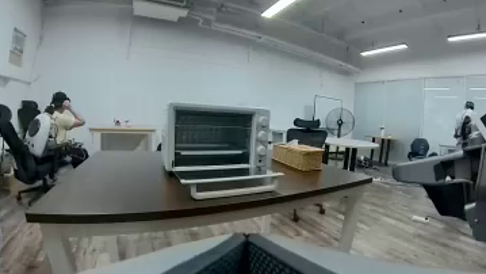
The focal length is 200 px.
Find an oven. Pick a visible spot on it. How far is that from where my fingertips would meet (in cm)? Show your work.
Where the fingertips would meet: pixel (258, 230), depth ≈ 11.0 cm
Oven: pixel (240, 163), depth ≈ 86.3 cm
Ahead = object depth - fingertip depth = 86.3 - 11.0 = 75.3 cm
Right of the fingertips ≈ -2.6 cm
Down from the fingertips ≈ 6.3 cm
Distance = sqrt(ahead^2 + right^2 + down^2) = sqrt(75.3^2 + (-2.6)^2 + 6.3^2) = 75.6 cm
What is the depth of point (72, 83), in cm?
307.4
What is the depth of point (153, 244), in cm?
145.0
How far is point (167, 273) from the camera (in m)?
0.068
